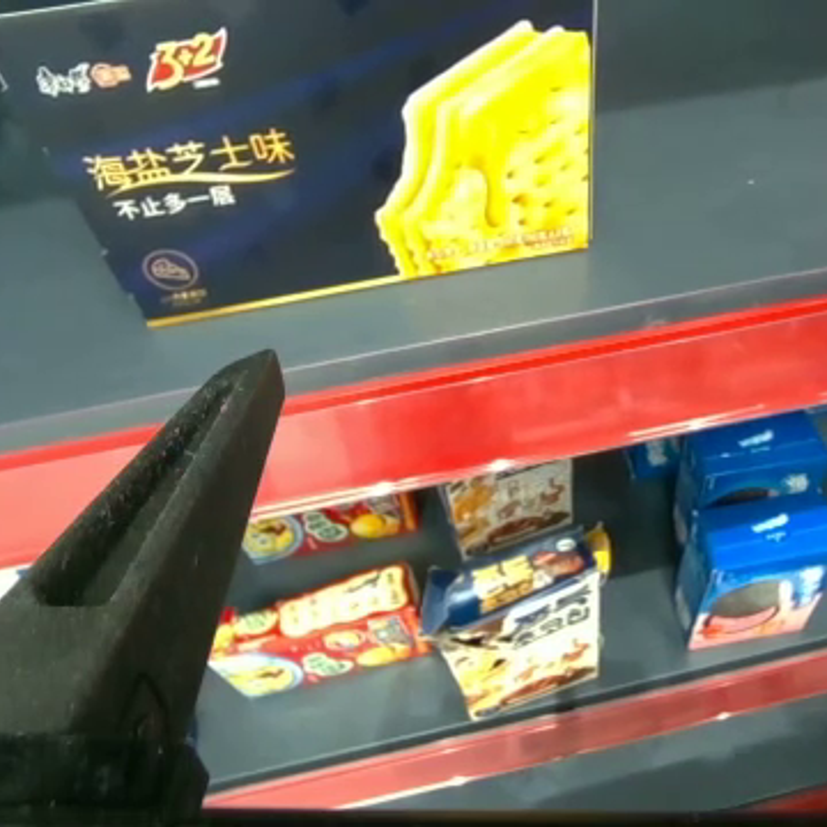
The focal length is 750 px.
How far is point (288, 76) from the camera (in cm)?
20.2
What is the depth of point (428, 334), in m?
0.246
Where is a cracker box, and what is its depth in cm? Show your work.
Location: (331, 161)
Edges: (51, 163), (591, 163)
Size in the image = 591 − 51 = 540 px
Actual size ≈ 15.7 cm
Depth = focal length × actual size / size in the image = 750 × 15.7 / 540 = 21.8 cm
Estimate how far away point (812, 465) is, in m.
0.545
